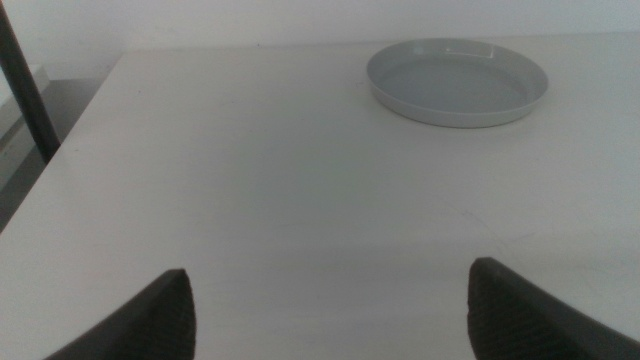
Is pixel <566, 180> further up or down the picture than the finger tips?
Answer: Up
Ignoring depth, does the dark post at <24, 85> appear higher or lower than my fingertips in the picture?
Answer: Higher
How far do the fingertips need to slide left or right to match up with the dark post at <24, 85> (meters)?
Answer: Left: 0.245 meters
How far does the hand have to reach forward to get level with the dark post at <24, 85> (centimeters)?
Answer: 27.4 centimeters
